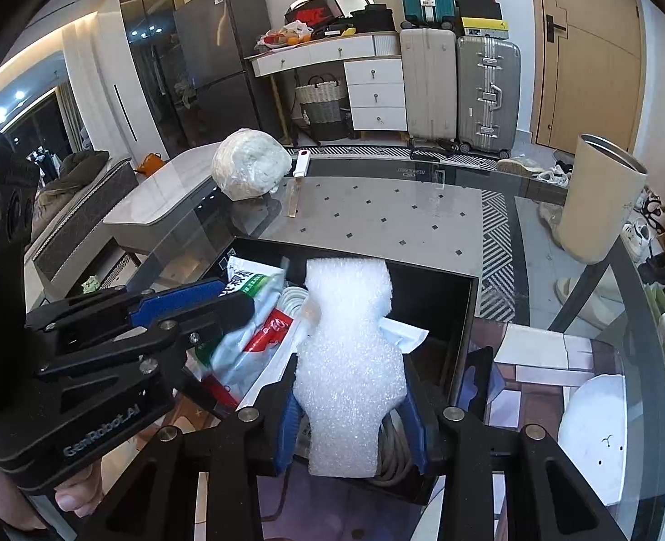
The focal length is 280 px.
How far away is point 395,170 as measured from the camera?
403 millimetres

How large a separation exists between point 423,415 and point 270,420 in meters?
0.046

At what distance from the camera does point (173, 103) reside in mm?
1894

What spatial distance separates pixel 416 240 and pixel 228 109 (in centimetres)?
205.6

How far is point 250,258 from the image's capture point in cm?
20.8

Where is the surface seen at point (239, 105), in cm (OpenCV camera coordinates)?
(-68.0, -119.3, 168.2)

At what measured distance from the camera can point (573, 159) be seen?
1310mm

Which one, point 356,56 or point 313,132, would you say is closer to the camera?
point 356,56

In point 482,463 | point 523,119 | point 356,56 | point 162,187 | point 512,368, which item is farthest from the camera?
point 523,119

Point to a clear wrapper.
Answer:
(406, 336)

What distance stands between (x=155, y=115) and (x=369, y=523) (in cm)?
314.6

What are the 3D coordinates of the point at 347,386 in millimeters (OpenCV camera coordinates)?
(5, 38, 86)

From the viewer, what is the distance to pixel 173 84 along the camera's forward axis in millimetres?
1738

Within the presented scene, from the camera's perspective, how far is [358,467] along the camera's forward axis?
70mm

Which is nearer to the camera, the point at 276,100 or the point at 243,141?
the point at 243,141

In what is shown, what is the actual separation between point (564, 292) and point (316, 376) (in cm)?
25.1

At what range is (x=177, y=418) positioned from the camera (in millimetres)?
182

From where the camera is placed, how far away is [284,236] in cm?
32.5
